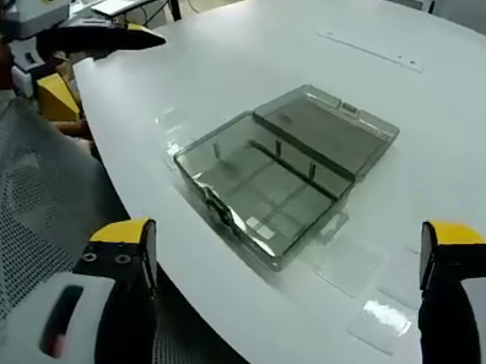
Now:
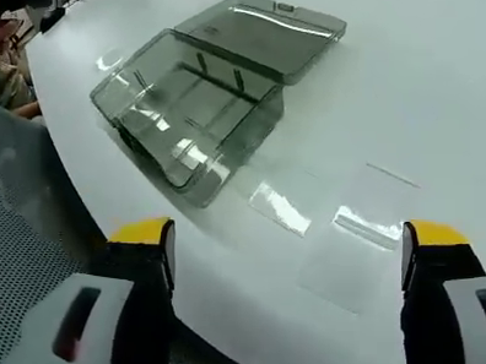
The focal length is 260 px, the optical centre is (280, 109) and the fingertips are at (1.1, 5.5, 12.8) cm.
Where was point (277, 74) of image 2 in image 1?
[350, 174]
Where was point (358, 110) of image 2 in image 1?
[404, 205]
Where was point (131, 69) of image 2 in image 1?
[212, 141]
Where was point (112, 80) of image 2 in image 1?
[194, 147]
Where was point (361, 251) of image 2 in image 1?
[396, 311]
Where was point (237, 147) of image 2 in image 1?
[315, 229]
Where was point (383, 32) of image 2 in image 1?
[426, 135]
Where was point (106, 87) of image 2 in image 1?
[188, 153]
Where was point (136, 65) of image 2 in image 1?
[217, 138]
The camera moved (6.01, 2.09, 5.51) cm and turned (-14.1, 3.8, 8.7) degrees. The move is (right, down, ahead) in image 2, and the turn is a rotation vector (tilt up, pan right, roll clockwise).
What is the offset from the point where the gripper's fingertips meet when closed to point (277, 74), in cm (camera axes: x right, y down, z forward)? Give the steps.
Match in image 1: (350, 174)
Lens distortion: too large to triangulate
Estimated depth ~ 20.5 cm
Right of the camera = (x - centre x) * depth / focal length = (277 - 280) * 20.5 / 260 = -0.2 cm
Down from the camera = (y - centre y) * depth / focal length = (74 - 109) * 20.5 / 260 = -2.8 cm
From the fingertips = (right, down, depth) - fingertips = (-0.2, -2.8, 20.5) - (1.1, 5.5, 12.8) = (-1.3, -8.3, 7.7) cm
Would the fingertips close on that exact spot? no
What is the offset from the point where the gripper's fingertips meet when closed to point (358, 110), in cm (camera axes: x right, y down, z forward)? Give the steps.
Match in image 1: (404, 205)
Lens distortion: too large to triangulate
Estimated depth ~ 23.2 cm
Right of the camera ~ 7.3 cm
Down from the camera ~ 0.2 cm
From the fingertips = (right, down, depth) - fingertips = (7.3, 0.2, 23.2) - (1.1, 5.5, 12.8) = (6.2, -5.3, 10.4) cm
Would the fingertips close on that exact spot? no
